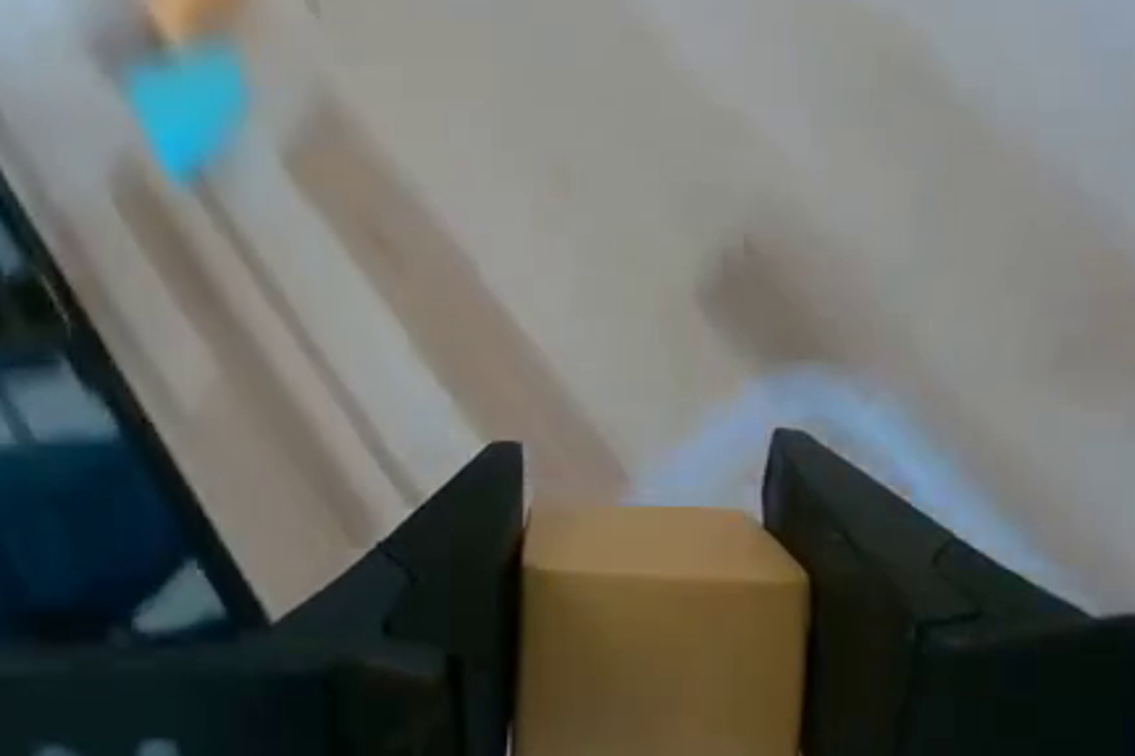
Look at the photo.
1. What's the light blue block at (185, 87)'s width, in centimeters? Roughly is fine.
4 cm
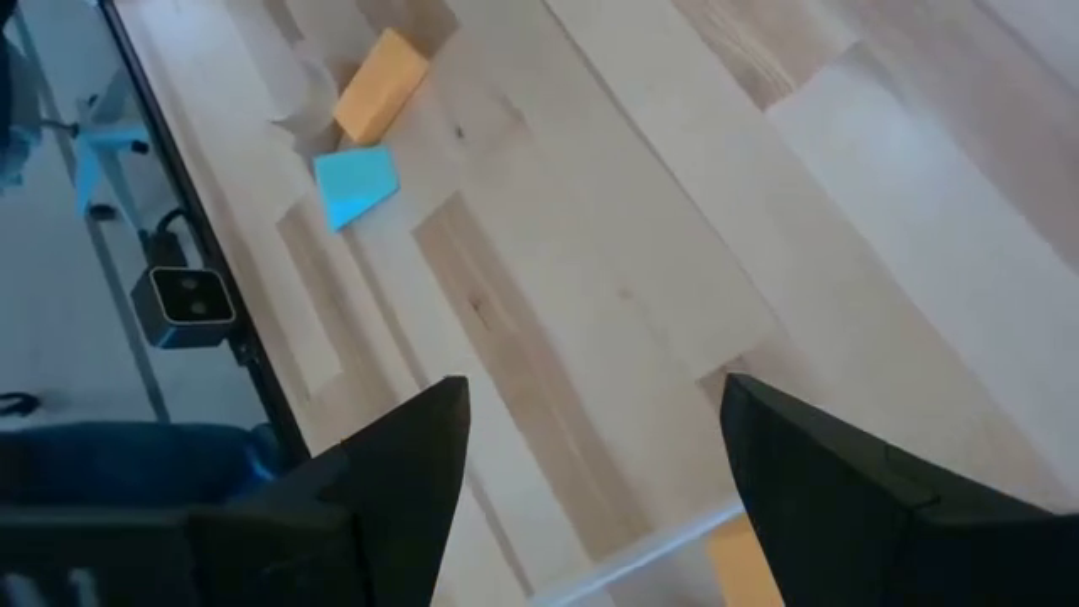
2. What's the orange block at (388, 78)'s width, in centimeters? Roughly is fine.
3 cm
